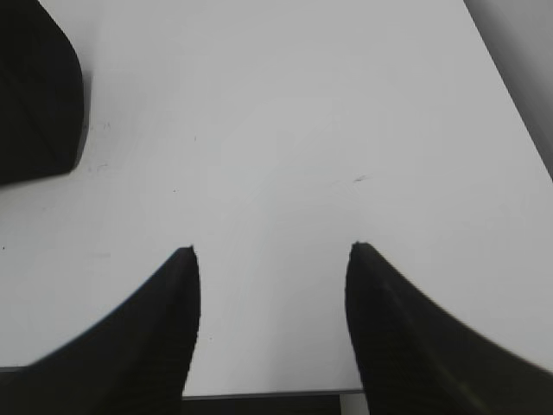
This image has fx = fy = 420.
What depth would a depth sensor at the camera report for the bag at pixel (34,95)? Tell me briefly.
Somewhere near 357 mm.
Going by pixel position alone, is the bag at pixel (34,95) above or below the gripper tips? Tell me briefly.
The bag at pixel (34,95) appears above the gripper tips in the shot.
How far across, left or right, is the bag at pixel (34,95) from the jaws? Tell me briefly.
Something like 195 mm to the left.
